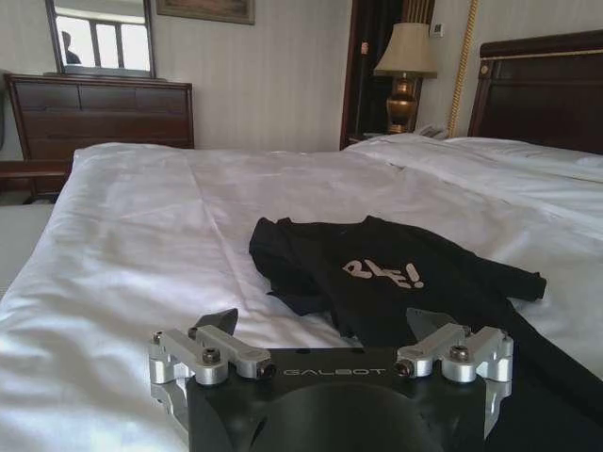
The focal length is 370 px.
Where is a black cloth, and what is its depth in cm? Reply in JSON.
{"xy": [373, 268], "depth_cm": 57.1}
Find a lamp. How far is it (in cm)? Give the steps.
Location: (407, 60)
Endpoints: (396, 23), (412, 114)
Size in the image = sqrt((412 - 396)^2 + (114 - 23)^2) = 92 px
True size: about 60.0 cm
Depth = focal length * true size / size in the image = 370 * 60.0 / 92 = 241.3 cm
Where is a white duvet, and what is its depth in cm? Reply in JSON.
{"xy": [141, 251], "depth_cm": 58.9}
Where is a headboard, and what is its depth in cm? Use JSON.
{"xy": [539, 96], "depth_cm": 190.1}
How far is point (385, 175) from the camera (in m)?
1.218
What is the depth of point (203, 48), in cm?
318.1
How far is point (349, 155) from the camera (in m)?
1.660
